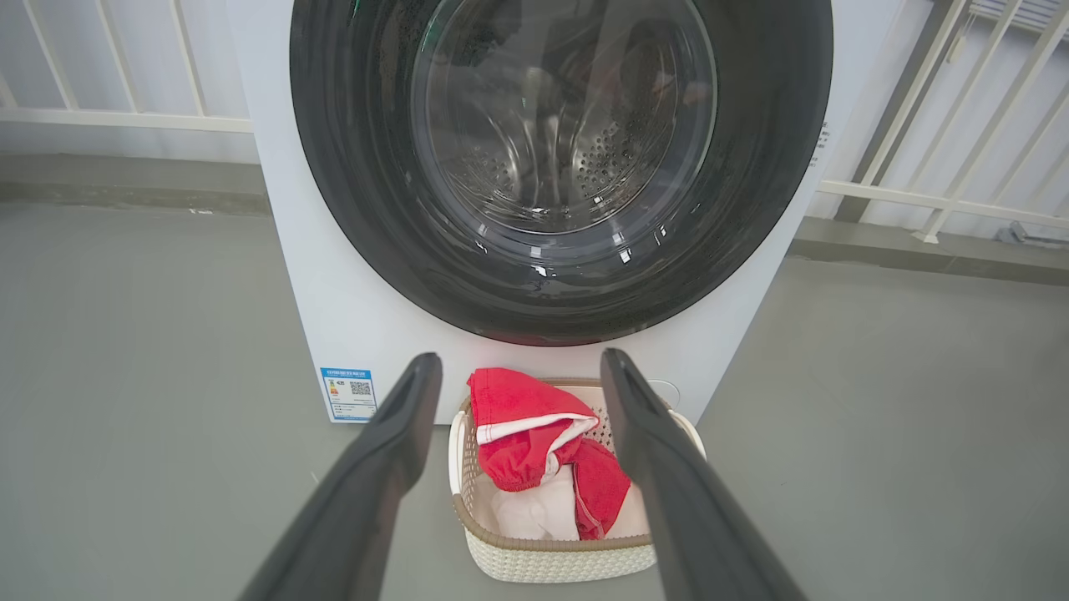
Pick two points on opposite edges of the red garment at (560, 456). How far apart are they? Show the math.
Actual span ≈ 23.2 cm
Endpoints: (472, 402), (624, 495)
Span in the image = sqrt((624 - 472)^2 + (495 - 402)^2) = 178 px
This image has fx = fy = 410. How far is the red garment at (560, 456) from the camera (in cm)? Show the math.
Distance from the camera = focal length * actual span / span in the image = 410 * 23.2 / 178 = 53.4 cm
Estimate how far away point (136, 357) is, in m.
0.598
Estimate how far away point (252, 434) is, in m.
0.555
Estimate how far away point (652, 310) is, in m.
0.500
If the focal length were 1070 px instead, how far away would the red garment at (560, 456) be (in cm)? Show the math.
Distance from the camera = focal length * actual span / span in the image = 1070 * 23.2 / 178 = 139.5 cm
